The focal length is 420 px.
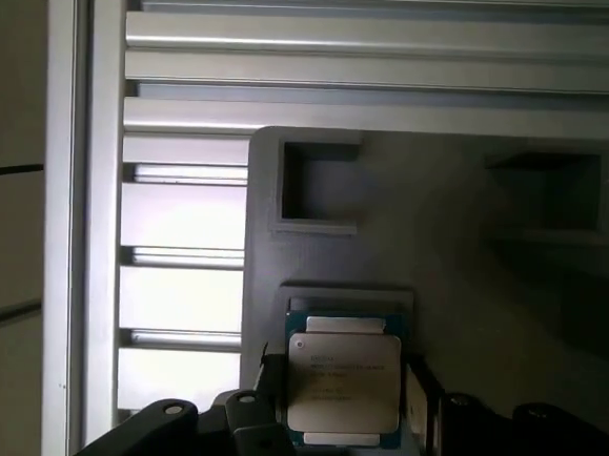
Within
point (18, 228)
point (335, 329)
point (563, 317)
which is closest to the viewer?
point (335, 329)

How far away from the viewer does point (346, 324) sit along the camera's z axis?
158 mm

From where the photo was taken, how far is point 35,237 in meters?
1.033

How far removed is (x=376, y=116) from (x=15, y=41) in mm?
1195

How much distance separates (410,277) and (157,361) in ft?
0.417

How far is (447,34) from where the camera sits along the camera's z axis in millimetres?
194

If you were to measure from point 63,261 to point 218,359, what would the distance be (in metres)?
0.088

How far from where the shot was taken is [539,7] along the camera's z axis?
0.634ft

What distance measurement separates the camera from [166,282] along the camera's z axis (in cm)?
19.9

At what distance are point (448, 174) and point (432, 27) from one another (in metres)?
0.070

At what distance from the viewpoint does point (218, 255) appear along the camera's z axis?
198 mm

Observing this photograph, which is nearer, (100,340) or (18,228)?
(100,340)

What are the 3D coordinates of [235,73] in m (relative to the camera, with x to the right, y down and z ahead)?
(-0.033, -0.073, 0.198)

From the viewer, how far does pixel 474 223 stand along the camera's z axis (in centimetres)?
18.7

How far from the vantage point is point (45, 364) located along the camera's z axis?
0.199m

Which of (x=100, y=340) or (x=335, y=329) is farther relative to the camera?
(x=100, y=340)

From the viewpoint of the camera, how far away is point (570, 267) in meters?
0.186

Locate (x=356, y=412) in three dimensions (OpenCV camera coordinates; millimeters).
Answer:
(19, 69, 152)

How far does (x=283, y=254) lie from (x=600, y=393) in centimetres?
16.0

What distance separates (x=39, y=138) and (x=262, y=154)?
1.071m

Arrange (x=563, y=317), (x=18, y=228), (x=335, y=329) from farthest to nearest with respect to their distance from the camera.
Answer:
(x=18, y=228), (x=563, y=317), (x=335, y=329)

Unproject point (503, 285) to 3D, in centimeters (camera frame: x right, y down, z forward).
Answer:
(9.1, 2.6, 18.7)

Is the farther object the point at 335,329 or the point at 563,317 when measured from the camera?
the point at 563,317
